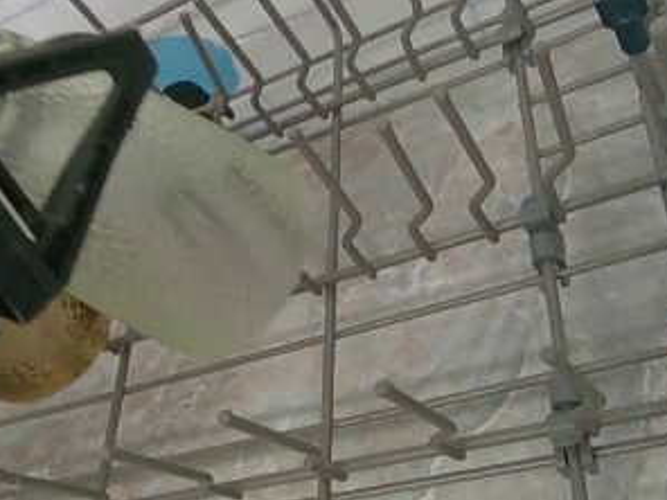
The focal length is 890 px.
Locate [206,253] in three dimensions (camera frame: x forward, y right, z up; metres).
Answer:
(0.294, -0.043, -0.001)

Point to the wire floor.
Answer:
(449, 422)

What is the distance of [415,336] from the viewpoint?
37.4 centimetres

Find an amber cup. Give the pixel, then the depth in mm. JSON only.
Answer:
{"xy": [32, 347], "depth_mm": 351}

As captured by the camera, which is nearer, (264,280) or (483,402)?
(264,280)

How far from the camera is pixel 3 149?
251mm

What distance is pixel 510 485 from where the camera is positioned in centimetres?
31.6

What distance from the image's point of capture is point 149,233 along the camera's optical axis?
0.28 metres

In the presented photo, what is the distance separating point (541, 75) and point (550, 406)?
0.17 m

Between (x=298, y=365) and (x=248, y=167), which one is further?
(x=298, y=365)

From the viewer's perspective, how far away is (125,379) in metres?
0.41

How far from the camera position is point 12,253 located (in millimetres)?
217

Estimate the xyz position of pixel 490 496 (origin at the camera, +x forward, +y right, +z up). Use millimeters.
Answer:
(317, 56, -89)

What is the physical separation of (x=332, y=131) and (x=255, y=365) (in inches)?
5.04

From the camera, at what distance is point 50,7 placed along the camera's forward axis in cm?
51.3

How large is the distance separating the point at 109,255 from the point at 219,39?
271mm

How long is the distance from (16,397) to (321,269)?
0.15m

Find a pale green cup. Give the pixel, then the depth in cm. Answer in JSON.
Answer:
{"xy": [192, 228], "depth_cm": 28.9}

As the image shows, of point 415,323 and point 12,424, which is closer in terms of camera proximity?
point 415,323

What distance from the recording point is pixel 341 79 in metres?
0.47
